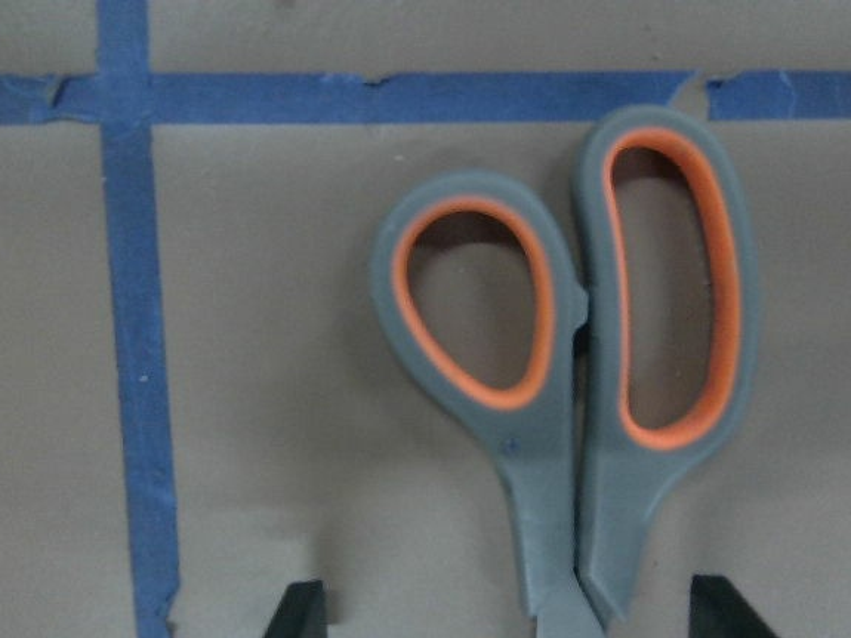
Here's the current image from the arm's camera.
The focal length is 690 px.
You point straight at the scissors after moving two centimetres to the right and two centimetres up.
